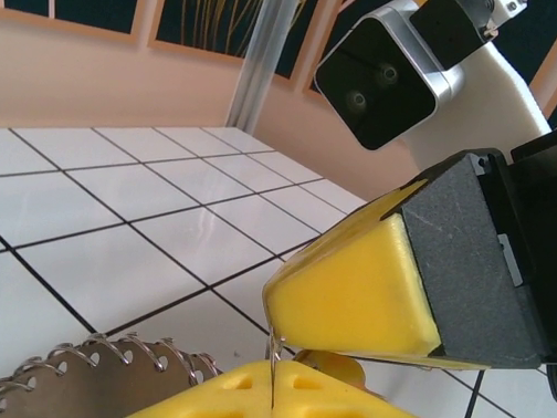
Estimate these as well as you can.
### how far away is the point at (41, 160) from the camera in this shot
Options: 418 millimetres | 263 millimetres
418 millimetres

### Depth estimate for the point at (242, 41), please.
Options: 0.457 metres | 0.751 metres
0.751 metres

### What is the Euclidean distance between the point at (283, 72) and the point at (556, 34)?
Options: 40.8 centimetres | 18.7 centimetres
40.8 centimetres

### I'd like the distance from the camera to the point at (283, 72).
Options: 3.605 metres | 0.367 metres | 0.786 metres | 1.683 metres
0.786 metres

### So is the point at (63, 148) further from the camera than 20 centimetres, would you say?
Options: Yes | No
Yes

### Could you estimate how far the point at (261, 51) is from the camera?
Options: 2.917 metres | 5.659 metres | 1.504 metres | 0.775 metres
0.775 metres

